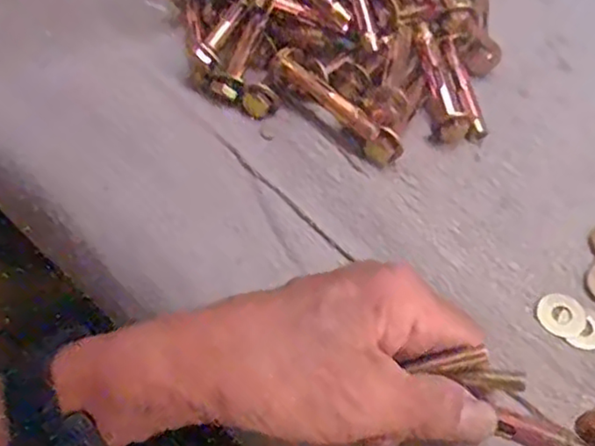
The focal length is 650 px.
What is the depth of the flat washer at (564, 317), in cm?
28.4
